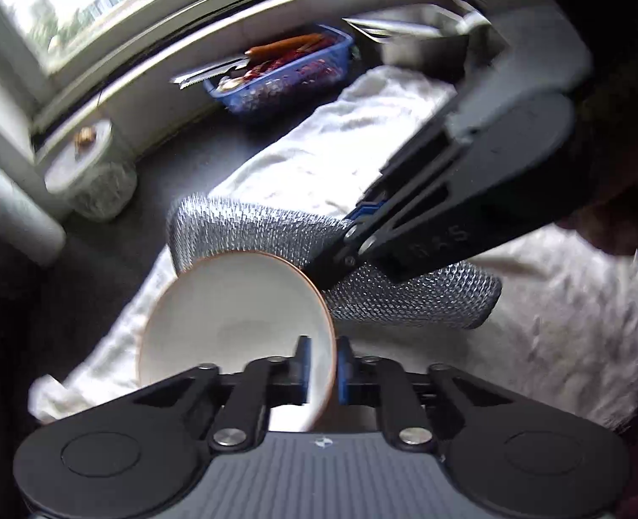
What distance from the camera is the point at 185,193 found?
277mm

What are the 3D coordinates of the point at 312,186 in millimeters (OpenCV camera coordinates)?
(-5, -56, 240)

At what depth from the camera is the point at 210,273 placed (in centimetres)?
14.7

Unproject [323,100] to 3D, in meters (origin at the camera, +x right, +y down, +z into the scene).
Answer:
(0.004, -0.166, 0.304)

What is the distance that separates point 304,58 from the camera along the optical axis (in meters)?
0.290

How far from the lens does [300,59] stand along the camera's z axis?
294 millimetres

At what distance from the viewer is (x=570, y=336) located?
0.488 feet

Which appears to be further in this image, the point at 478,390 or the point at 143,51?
the point at 143,51

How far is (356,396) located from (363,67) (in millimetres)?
357

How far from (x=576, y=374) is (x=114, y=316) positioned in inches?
13.66

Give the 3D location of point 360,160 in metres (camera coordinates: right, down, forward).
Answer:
(0.033, -0.078, 0.242)

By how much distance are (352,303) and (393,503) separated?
0.119 metres

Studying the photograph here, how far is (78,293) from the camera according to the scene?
0.255 meters

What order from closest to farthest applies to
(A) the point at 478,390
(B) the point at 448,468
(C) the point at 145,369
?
1. (B) the point at 448,468
2. (A) the point at 478,390
3. (C) the point at 145,369

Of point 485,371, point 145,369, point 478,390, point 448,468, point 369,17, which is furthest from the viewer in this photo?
point 369,17

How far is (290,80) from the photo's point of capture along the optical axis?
0.987ft

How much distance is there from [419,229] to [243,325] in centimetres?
9.9

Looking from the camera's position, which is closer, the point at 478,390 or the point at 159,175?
the point at 478,390

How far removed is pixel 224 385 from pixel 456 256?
0.261 ft

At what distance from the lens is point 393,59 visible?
0.939 feet

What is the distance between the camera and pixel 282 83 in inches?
11.79

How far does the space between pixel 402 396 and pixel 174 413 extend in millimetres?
58

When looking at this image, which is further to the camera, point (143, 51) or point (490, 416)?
point (143, 51)
